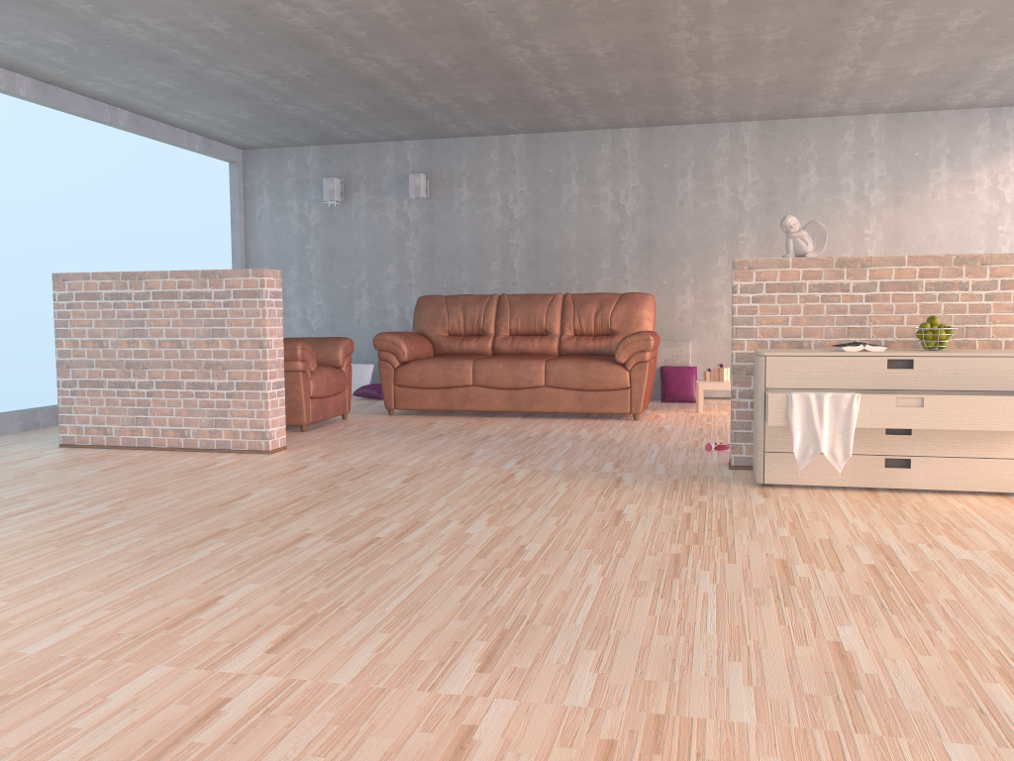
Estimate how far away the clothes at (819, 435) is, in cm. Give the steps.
Opposite edges: (837, 392), (837, 472)
Real size ≈ 33.5 cm
Size in pixels = 472 − 392 = 80 px
Focal length ≈ 880 px
Depth = focal length × real size ÷ size in pixels = 880 × 33.5 ÷ 80 = 368.5 cm
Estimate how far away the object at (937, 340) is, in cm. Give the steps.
Opposite edges: (915, 334), (953, 334)
Real size ≈ 17.5 cm
Size in pixels = 953 − 915 = 38 px
Depth = focal length × real size ÷ size in pixels = 880 × 17.5 ÷ 38 = 405.3 cm
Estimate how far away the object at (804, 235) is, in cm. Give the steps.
Opposite edges: (782, 230), (826, 230)
Real size ≈ 22.2 cm
Size in pixels = 826 − 782 = 44 px
Depth = focal length × real size ÷ size in pixels = 880 × 22.2 ÷ 44 = 444.0 cm
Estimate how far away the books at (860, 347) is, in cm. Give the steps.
Opposite edges: (833, 346), (886, 346)
Real size ≈ 24.2 cm
Size in pixels = 886 − 833 = 53 px
Depth = focal length × real size ÷ size in pixels = 880 × 24.2 ÷ 53 = 401.8 cm
